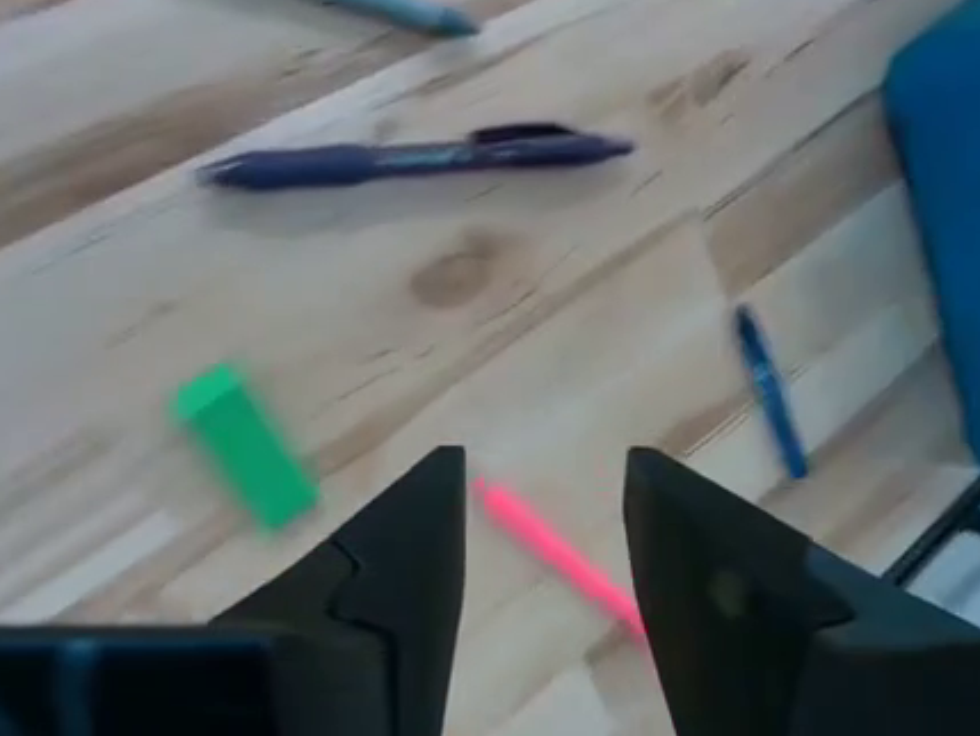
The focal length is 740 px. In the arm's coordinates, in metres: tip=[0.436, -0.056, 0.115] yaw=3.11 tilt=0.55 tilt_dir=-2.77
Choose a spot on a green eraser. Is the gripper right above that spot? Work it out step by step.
Green eraser: pixel (247, 446)
Going straight down, the gripper lands at: (313, 369)
Gap right in the picture ≈ -0.020 m
Gap up in the picture ≈ -0.020 m
Picture right, in the arm's axes = (cos(yaw), sin(yaw)) = (cos(3.11), sin(3.11)) = (-1.000, 0.032)
Picture up, in the arm's axes = (-sin(yaw), cos(yaw)) = (-0.032, -1.000)
Move = gap right × picture right + gap up × picture up = -0.020 × (-1.000, 0.032) + (-0.020) × (-0.032, -1.000) = (0.021, 0.019) m
Goal = tip + move = (0.436, -0.056) + (0.021, 0.019) = (0.457, -0.037) m
Length of the move = √(0.021² + 0.019²) = 0.028 m
Lined up (within 0.02 m)? 0.028 ≥ 0.02, so no
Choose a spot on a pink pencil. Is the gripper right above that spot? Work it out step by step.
Pink pencil: pixel (558, 554)
Going straight down, the gripper lands at: (313, 369)
Gap right in the picture ≈ 0.087 m
Gap up in the picture ≈ -0.074 m
Picture right, in the arm's axes = (cos(yaw), sin(yaw)) = (cos(3.11), sin(3.11)) = (-1.000, 0.032)
Picture up, in the arm's axes = (-sin(yaw), cos(yaw)) = (-0.032, -1.000)
Move = gap right × picture right + gap up × picture up = 0.087 × (-1.000, 0.032) + (-0.074) × (-0.032, -1.000) = (-0.085, 0.077) m
Goal = tip + move = (0.436, -0.056) + (-0.085, 0.077) = (0.351, 0.021) m
Length of the move = √((-0.085)² + 0.077²) = 0.115 m
Lined up (within 0.02 m)? 0.115 ≥ 0.02, so no
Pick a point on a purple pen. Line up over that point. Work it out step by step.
Purple pen: pixel (416, 161)
Going straight down, the gripper lands at: (313, 369)
Gap right in the picture ≈ 0.032 m
Gap up in the picture ≈ 0.062 m
Picture right, in the arm's axes = (cos(yaw), sin(yaw)) = (cos(3.11), sin(3.11)) = (-1.000, 0.032)
Picture up, in the arm's axes = (-sin(yaw), cos(yaw)) = (-0.032, -1.000)
Move = gap right × picture right + gap up × picture up = 0.032 × (-1.000, 0.032) + 0.062 × (-0.032, -1.000) = (-0.034, -0.061) m
Goal = tip + move = (0.436, -0.056) + (-0.034, -0.061) = (0.402, -0.117) m
Length of the move = √((-0.034)² + (-0.061)²) = 0.070 m
Lined up to begin with (within 0.02 m)? 0.070 ≥ 0.02, so no
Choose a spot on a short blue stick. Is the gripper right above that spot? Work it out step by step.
Short blue stick: pixel (773, 392)
Going straight down, the gripper lands at: (313, 369)
Gap right in the picture ≈ 0.196 m
Gap up in the picture ≈ -0.025 m
Picture right, in the arm's axes = (cos(yaw), sin(yaw)) = (cos(3.11), sin(3.11)) = (-1.000, 0.032)
Picture up, in the arm's axes = (-sin(yaw), cos(yaw)) = (-0.032, -1.000)
Move = gap right × picture right + gap up × picture up = 0.196 × (-1.000, 0.032) + (-0.025) × (-0.032, -1.000) = (-0.195, 0.031) m
Goal = tip + move = (0.436, -0.056) + (-0.195, 0.031) = (0.241, -0.025) m
Length of the move = √((-0.195)² + 0.031²) = 0.197 m
Lined up (within 0.02 m)? 0.197 ≥ 0.02, so no
